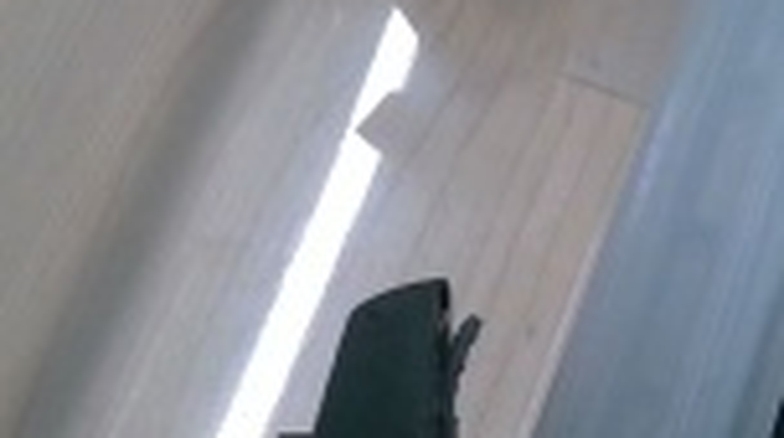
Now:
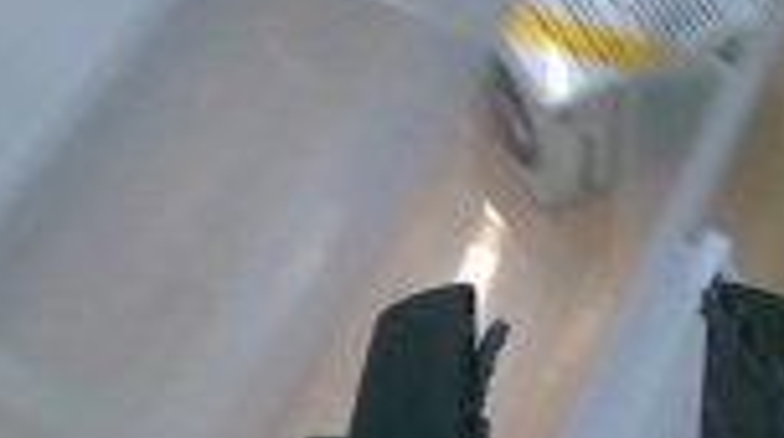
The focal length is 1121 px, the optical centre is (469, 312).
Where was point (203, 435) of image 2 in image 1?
[16, 324]
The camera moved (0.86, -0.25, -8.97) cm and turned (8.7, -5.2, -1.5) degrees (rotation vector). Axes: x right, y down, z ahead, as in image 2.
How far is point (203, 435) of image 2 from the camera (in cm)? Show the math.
Same point in image 1: (16, 324)
Lens distortion: small
Without the rotation = (16, 324) rotated by (-8.7, 5.2, 1.5) degrees = (124, 482)
Disparity in x = 124 - 203 = -79 px
Pixels from centre = 124 - 469 = -345 px
Depth = (focal length * move right - pixels from centre * move ahead) / disparity = (1121 * 0.86 - (-345) * (-8.97)) / (-79) = (964.06 - 3094.65) / (-79) = -2130.59 / (-79) = 27.0 cm
